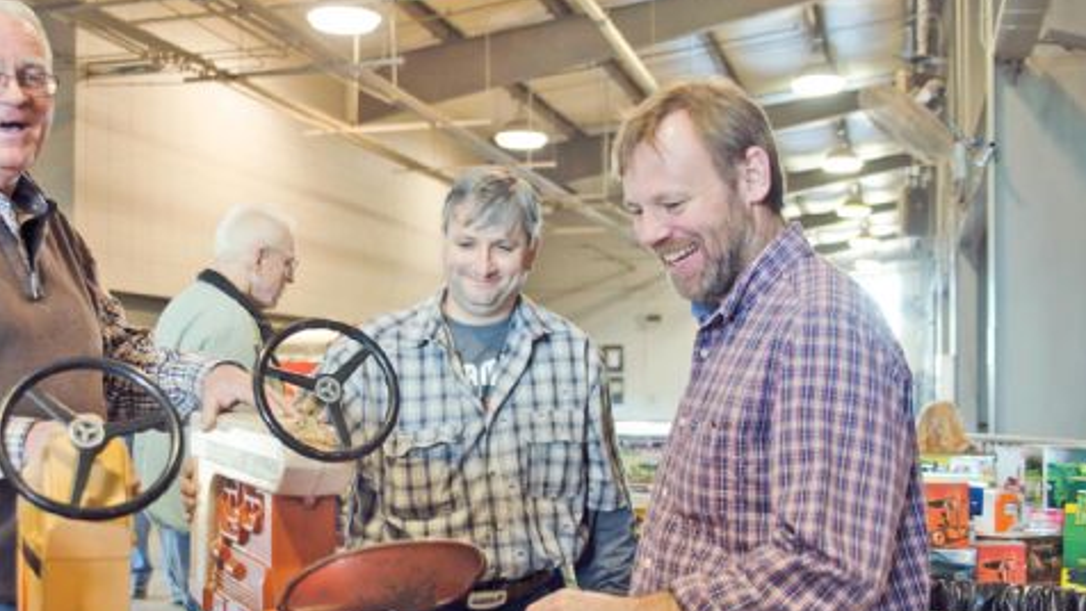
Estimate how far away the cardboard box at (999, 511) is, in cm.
360.9
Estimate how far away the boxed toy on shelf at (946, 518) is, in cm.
350.2
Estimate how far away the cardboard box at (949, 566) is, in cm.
333.8
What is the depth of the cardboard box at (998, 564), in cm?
338.5
